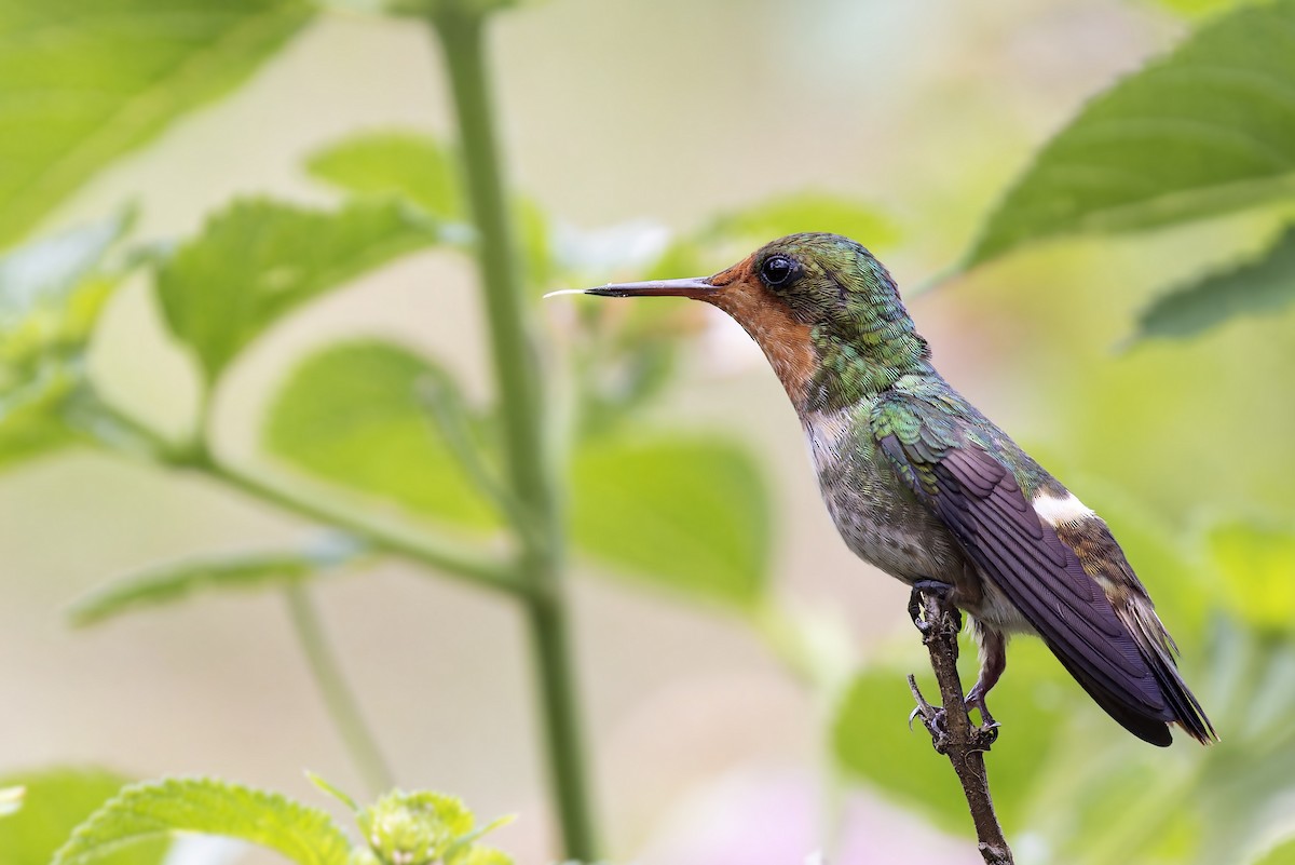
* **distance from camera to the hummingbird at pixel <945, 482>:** 19cm
